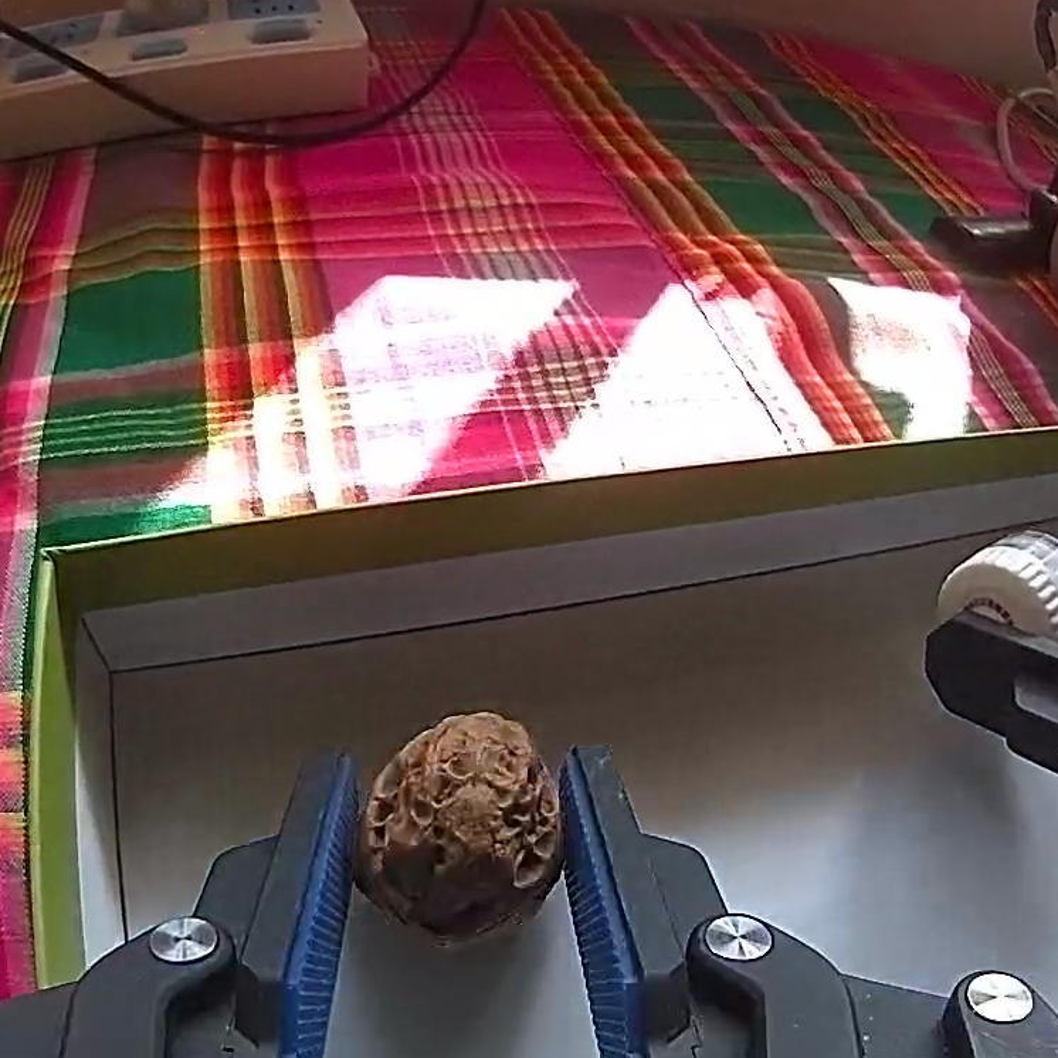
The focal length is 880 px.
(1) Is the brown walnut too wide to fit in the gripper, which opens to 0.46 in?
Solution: Yes
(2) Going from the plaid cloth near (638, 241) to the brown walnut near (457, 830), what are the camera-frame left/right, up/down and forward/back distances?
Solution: Left: 2.0 in, down: 4.7 in, back: 5.3 in
